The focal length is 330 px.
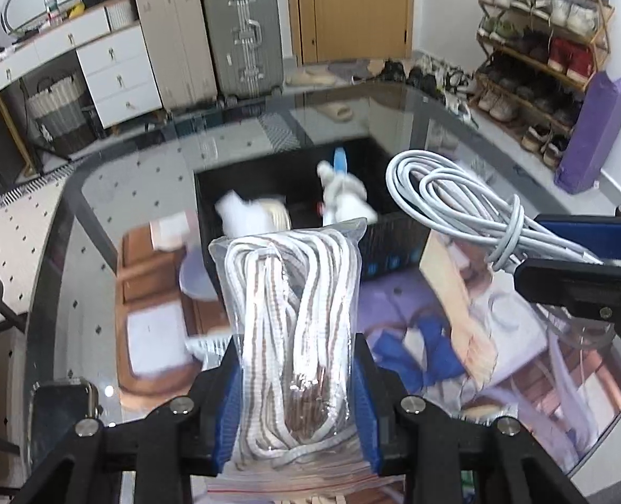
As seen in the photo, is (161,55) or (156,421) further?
(161,55)

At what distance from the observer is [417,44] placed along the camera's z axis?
2013 mm

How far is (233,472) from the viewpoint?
95 mm

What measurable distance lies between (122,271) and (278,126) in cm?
37.9

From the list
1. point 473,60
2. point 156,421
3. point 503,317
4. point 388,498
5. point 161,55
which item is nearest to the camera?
point 156,421

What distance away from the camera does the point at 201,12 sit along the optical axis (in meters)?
1.135

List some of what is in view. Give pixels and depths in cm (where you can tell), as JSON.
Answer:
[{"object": "phone", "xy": [59, 409], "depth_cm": 18.6}, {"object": "white paper", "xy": [155, 336], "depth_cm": 24.4}, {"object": "cable", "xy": [453, 209]}]

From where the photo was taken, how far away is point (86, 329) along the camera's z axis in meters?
0.269

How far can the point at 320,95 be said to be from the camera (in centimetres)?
58.6

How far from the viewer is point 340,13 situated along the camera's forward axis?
173.6 centimetres

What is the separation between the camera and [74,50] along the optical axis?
1058mm

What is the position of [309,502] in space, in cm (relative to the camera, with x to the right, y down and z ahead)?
(0.1, 15.9, 16.2)

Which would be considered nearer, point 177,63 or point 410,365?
point 410,365

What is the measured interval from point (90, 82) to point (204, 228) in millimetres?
1583

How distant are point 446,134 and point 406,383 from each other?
0.443 m

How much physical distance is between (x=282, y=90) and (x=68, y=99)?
1159mm

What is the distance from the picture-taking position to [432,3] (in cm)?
165.3

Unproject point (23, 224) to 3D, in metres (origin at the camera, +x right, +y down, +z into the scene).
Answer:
(-1.302, -0.135, 1.043)
